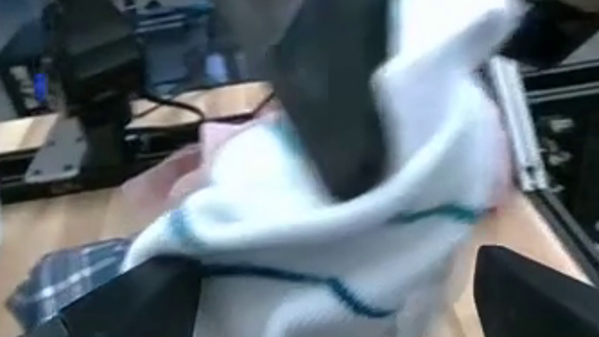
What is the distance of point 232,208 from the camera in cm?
9.0

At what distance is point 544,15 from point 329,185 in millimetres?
109

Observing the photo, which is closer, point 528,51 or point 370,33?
point 370,33

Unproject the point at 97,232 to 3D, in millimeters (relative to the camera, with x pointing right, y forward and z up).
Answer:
(-180, 512, -57)

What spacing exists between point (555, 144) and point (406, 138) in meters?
0.594

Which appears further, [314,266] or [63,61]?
[63,61]

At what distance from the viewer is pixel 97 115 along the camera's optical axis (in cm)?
53.6

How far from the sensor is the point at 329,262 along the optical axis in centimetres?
8.7

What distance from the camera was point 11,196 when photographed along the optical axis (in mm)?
556

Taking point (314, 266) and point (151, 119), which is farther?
point (151, 119)

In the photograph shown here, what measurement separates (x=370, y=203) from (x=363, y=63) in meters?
0.021

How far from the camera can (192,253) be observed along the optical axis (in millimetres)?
93

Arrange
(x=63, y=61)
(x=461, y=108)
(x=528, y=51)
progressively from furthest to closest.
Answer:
(x=63, y=61) → (x=528, y=51) → (x=461, y=108)

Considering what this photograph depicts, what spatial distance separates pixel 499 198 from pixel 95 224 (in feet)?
1.153

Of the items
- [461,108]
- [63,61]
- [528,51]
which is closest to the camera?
[461,108]

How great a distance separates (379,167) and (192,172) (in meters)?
0.390

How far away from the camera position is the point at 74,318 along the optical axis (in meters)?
0.073

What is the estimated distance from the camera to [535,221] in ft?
1.527

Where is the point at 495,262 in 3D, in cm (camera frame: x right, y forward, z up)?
(3.3, 9.9, -1.6)

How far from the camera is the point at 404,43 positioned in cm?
8.2

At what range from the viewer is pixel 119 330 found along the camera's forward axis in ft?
0.227

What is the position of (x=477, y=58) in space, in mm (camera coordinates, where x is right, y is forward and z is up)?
(25, 81, 15)

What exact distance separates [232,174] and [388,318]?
1.32 inches
